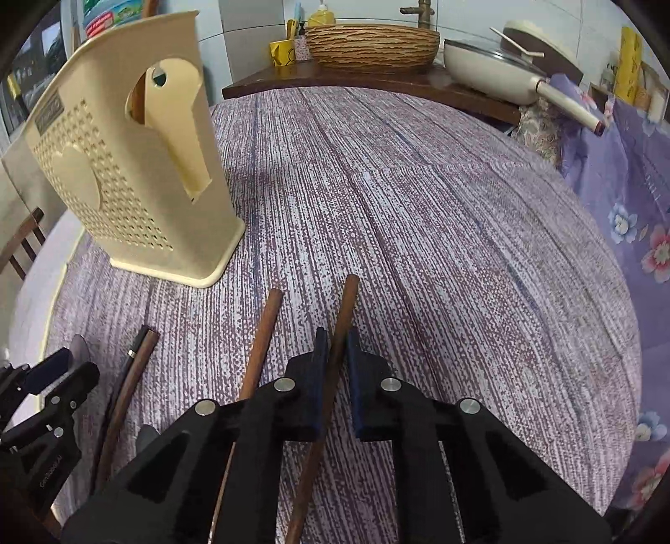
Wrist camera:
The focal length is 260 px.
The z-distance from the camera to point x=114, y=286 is 0.15 m.
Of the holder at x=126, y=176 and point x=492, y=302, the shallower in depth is the holder at x=126, y=176.
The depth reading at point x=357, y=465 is 0.09 m.
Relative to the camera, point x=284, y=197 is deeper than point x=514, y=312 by 0.07 m.
